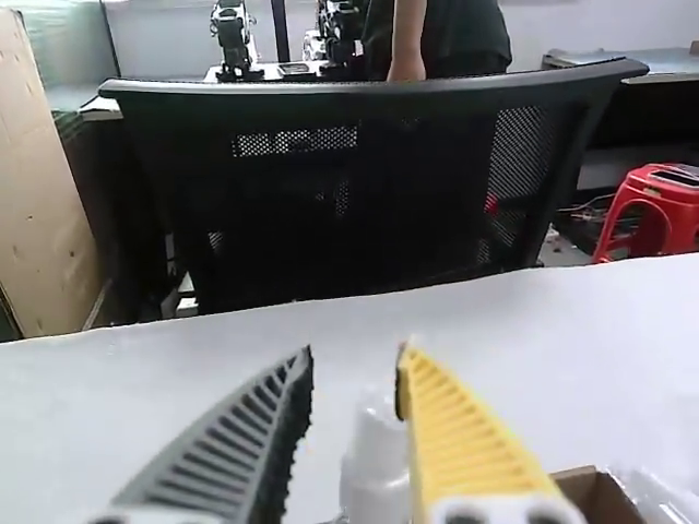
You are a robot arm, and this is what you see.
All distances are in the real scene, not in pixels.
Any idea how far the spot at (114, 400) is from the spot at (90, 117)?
1290 millimeters
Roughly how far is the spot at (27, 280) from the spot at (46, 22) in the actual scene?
665 millimeters
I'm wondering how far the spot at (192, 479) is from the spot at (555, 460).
255 millimeters
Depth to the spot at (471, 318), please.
367 millimeters
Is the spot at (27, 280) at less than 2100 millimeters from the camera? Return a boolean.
True
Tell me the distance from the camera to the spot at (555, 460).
276 millimeters
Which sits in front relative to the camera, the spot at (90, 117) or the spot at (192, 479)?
The spot at (192, 479)
